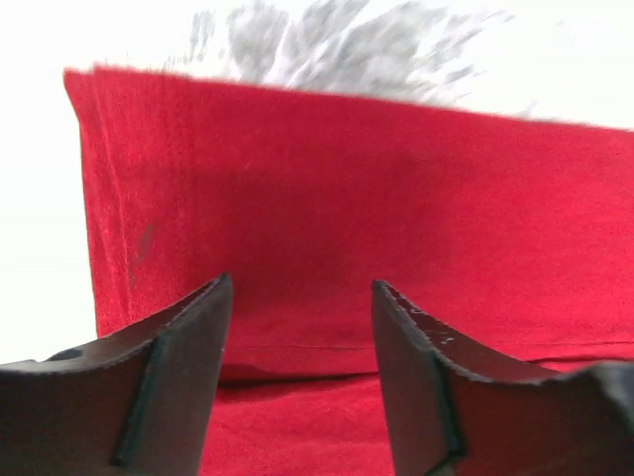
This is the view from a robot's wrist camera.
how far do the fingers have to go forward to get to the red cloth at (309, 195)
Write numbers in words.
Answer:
One inch.
